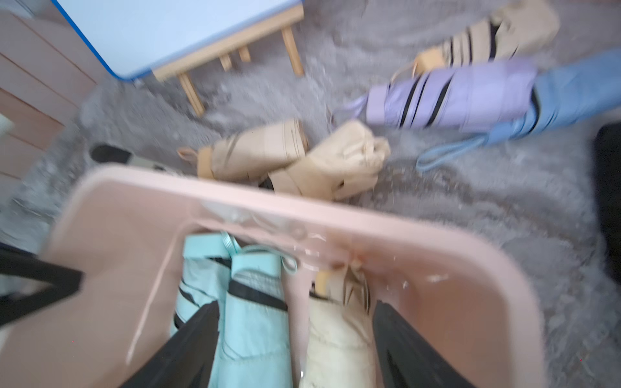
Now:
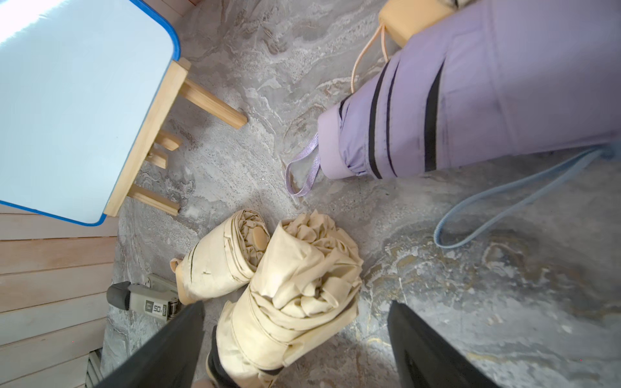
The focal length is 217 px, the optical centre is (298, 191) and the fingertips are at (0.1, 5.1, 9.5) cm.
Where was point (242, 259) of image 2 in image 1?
[301, 144]
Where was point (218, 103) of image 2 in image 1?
[296, 51]
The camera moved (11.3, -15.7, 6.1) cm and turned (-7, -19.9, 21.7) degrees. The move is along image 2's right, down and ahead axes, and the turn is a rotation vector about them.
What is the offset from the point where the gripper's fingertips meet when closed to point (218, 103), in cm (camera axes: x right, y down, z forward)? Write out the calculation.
Same point in image 1: (296, 51)
Lens distortion: small
Without the rotation = (296, 51) rotated by (7, 19.9, -21.7) degrees = (311, 5)
Disparity in y = 5 - 103 = -98 px
Pixels from centre = 5 - 191 = -186 px
Depth = (focal length · move down - pixels from centre · move ahead) / disparity = (217 · (-15.7) - (-186) · 6.1) / (-98) = (-3406.9 - (-1134.6)) / (-98) = -2272.3 / (-98) = 23.2 cm
Right of the camera ≈ -8.5 cm
Down from the camera ≈ -8.8 cm
Offset = (right, down, depth) - fingertips = (-8.5, -8.8, 23.2) - (0.1, 5.1, 9.5) = (-8.6, -13.9, 13.7) cm
Would closing now pinch that exact spot? no
